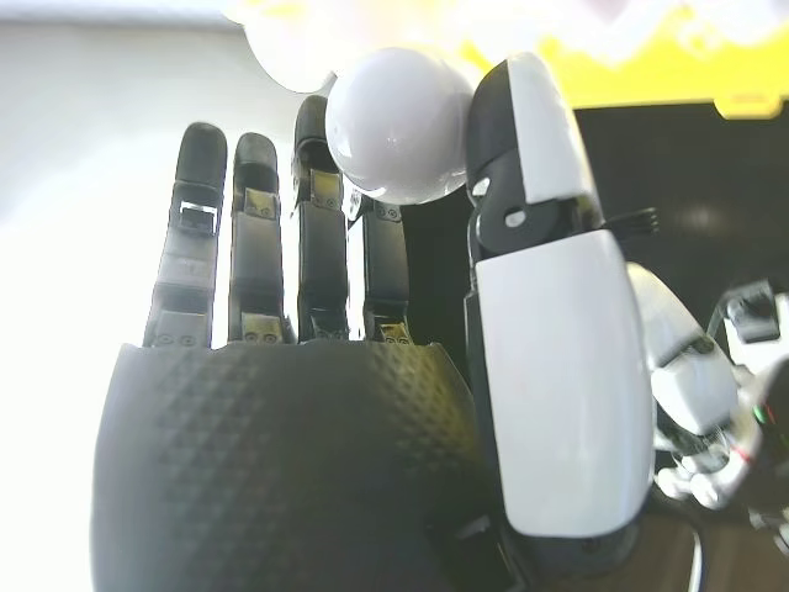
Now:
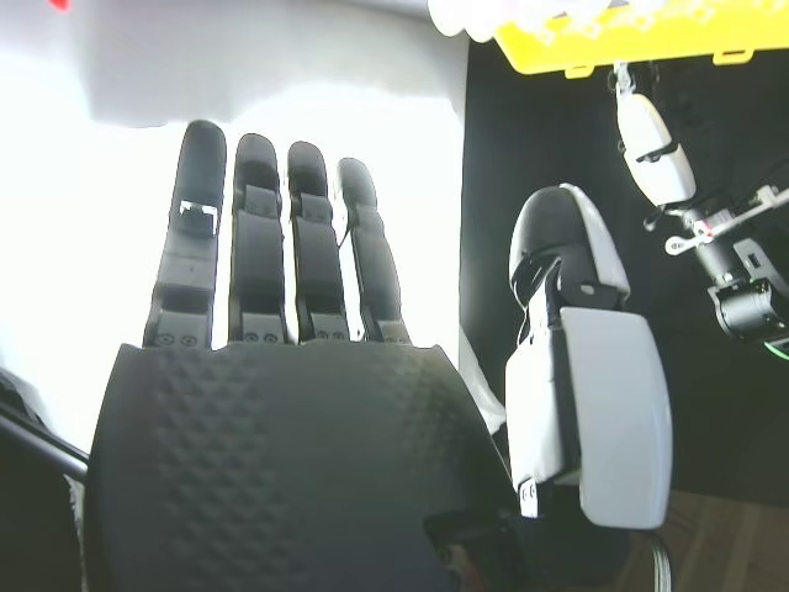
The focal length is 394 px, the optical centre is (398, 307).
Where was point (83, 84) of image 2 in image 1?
out of view
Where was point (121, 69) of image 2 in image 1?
out of view
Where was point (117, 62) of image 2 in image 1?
out of view
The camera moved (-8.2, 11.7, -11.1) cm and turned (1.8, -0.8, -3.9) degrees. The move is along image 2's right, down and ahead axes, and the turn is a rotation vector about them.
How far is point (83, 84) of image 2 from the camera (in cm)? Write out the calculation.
In image 1: out of view, so can't triangulate
Depth by eye ~ 29.3 cm
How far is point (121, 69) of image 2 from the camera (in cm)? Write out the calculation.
In image 1: out of view, so can't triangulate
Depth by eye ~ 30.6 cm
